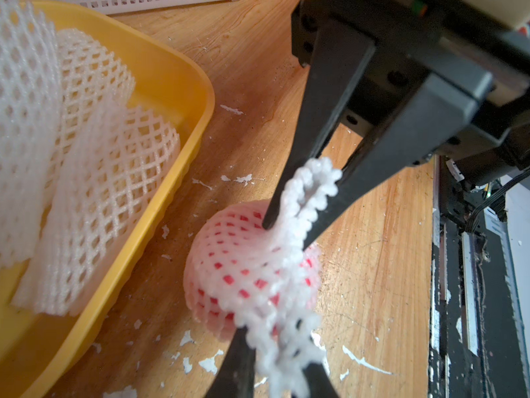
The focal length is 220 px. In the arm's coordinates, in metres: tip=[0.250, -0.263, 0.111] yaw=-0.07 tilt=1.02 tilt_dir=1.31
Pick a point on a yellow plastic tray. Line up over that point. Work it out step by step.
Yellow plastic tray: at (170, 69)
Spot straight below the gripper: (272, 318)
Gap right in the image ≈ -0.082 m
Gap up in the image ≈ 0.186 m
Image right, in the arm's axes = (cos(yaw), sin(yaw)) = (cos(-0.07), sin(-0.07)) = (0.998, -0.070)
Image up, in the arm's axes = (-sin(yaw), cos(yaw)) = (0.070, 0.998)
Move = gap right × image right + gap up × image up = -0.082 × (0.998, -0.070) + 0.186 × (0.070, 0.998) = (-0.069, 0.191) m
New position = tip + move = (0.250, -0.263) + (-0.069, 0.191) = (0.181, -0.072) m
Distance to move = √((-0.069)² + 0.191²) = 0.203 m
Lined up before moving (within 0.02 m)? 0.203 ≥ 0.02, so no
